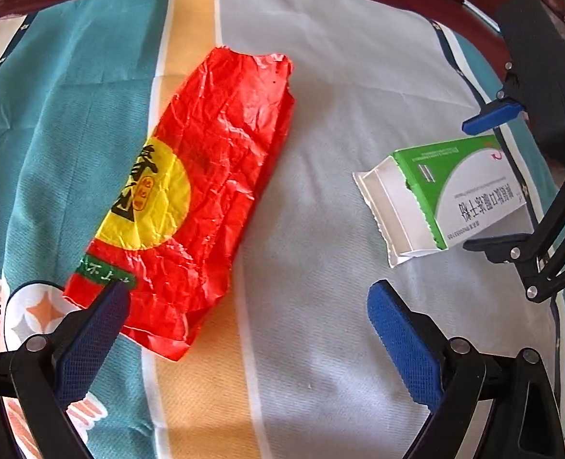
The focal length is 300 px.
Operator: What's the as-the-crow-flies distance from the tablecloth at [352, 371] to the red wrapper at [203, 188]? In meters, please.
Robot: 0.139m
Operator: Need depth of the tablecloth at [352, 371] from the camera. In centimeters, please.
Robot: 15.5cm
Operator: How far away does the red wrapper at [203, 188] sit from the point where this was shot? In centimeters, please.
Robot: 16.9cm
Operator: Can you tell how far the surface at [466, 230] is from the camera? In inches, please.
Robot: 6.7in
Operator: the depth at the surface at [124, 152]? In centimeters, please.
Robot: 17.2cm
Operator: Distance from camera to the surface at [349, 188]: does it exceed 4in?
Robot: yes
